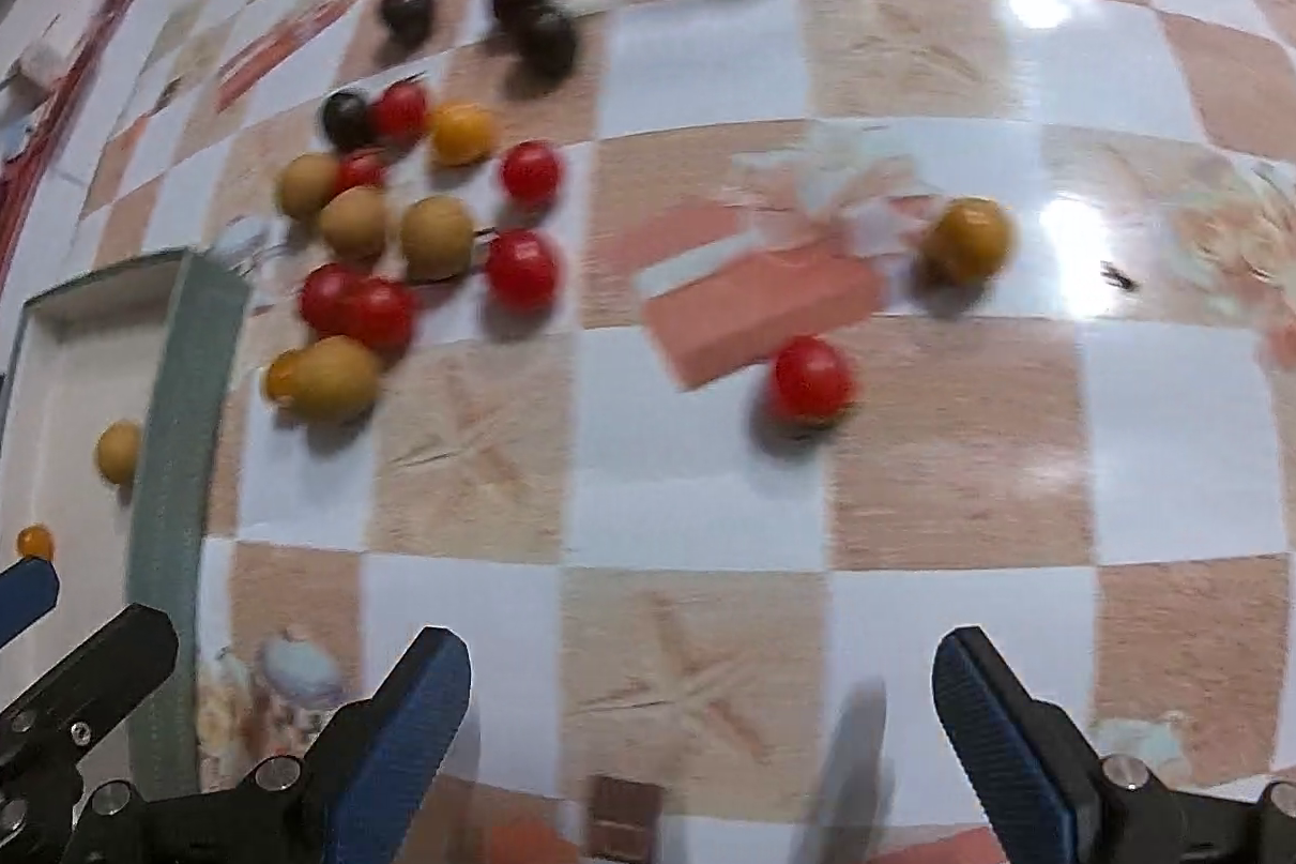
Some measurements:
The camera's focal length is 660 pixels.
### Starting at the middle of the photo, does the path to the tan fruit @ x=970, y=239 head towards or away from the left border?
Away from.

### Counting pixel rows from the top of the image, which of the red tomato @ x=810, y=378 or the tan fruit @ x=970, y=239 has the higher row index?
The red tomato.

